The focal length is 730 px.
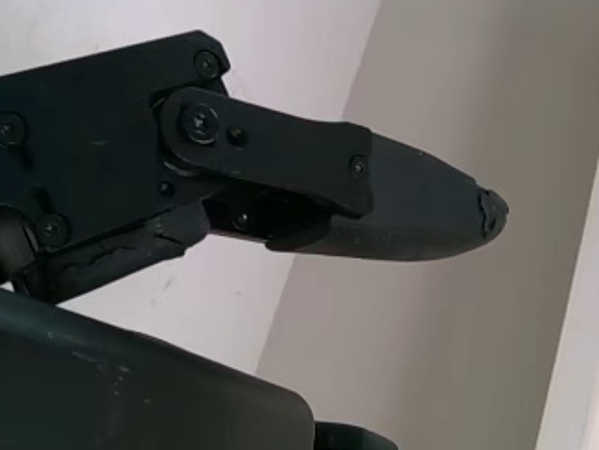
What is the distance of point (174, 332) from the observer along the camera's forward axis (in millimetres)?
558

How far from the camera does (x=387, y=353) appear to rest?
982 millimetres

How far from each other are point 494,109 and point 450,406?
42.0 cm

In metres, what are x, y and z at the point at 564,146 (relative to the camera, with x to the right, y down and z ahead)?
(0.356, -0.106, 0.996)

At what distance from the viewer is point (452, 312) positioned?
0.976 metres

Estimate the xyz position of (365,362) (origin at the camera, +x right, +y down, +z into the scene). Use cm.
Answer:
(8.8, 18.4, 98.4)

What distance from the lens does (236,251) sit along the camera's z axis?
2.029ft

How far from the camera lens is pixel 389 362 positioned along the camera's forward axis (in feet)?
3.206

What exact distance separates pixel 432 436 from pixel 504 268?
0.779 ft

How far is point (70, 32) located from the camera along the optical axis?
0.351 m

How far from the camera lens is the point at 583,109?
3.289 feet

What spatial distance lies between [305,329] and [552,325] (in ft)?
1.056

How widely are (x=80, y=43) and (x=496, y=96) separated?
0.802 metres

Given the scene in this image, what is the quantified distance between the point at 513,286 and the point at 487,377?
0.400 feet

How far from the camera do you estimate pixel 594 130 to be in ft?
3.247

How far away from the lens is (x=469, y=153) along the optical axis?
1.039 metres

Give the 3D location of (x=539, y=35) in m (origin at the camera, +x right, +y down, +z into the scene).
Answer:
(0.344, -0.273, 1.060)

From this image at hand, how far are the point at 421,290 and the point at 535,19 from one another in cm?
43.4
